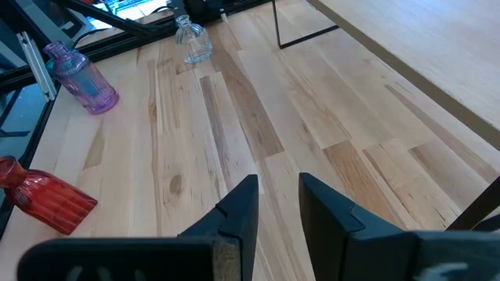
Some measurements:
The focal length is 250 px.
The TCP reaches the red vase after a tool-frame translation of 255 millimeters to the left, 113 millimeters down and 158 millimeters forward.
